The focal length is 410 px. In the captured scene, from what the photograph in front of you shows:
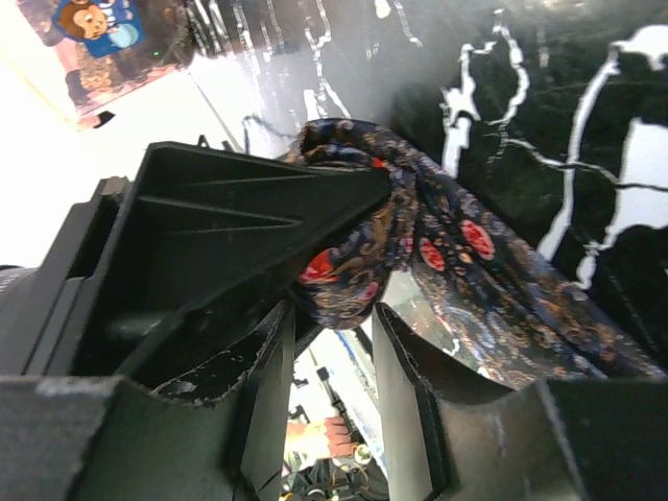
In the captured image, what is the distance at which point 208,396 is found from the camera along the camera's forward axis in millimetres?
66

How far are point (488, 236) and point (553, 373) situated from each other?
3.9 centimetres

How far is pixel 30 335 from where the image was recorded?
9.9 centimetres

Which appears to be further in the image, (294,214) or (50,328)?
(294,214)

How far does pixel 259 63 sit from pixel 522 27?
205 millimetres

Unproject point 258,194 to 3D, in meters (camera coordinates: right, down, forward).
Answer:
(-0.026, -0.020, 0.135)

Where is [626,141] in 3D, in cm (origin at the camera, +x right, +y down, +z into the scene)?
(4.6, -1.8, 6.5)

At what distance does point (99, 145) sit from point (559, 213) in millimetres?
848

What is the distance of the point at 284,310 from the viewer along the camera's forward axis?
0.424 feet

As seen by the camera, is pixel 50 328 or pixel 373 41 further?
pixel 373 41

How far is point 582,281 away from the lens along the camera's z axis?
0.288 ft

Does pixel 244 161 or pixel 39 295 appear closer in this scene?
pixel 39 295

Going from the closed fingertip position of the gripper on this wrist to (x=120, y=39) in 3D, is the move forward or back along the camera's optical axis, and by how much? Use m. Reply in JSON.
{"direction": "forward", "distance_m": 0.219}

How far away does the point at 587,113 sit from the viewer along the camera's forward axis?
69 mm

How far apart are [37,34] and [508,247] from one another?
398 millimetres

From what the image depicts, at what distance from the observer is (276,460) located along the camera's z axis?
96 mm

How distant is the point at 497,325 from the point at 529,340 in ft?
0.04

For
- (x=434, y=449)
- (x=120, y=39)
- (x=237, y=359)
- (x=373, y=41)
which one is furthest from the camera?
(x=120, y=39)

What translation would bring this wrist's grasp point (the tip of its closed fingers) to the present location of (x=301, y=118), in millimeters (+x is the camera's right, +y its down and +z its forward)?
(-18, -93, 73)

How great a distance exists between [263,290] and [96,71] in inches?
15.35

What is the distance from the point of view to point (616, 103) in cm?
6.4

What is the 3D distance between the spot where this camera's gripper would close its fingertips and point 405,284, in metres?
0.06

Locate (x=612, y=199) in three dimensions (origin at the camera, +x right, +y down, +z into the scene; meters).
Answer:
(0.049, -0.010, 0.072)

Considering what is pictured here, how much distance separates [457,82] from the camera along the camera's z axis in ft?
0.31

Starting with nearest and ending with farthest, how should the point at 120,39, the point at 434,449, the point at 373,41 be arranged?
the point at 434,449
the point at 373,41
the point at 120,39

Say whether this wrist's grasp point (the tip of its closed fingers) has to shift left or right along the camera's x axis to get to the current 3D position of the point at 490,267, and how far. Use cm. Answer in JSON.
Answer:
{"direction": "right", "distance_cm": 4.4}

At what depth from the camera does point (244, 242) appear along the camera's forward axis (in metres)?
0.13
